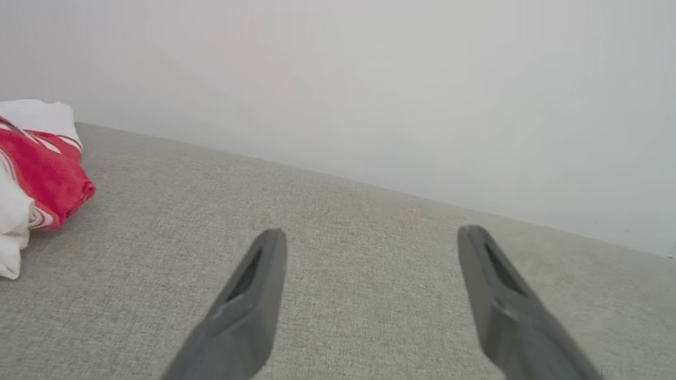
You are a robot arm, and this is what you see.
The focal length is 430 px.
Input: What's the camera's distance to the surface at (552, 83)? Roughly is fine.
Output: Relative to the camera, the surface at (552, 83) sits at a depth of 55 centimetres.
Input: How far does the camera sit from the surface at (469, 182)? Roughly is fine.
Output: The surface at (469, 182) is at a depth of 63 centimetres.
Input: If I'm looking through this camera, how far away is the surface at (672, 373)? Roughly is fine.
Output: Looking through the camera, the surface at (672, 373) is about 28 centimetres away.
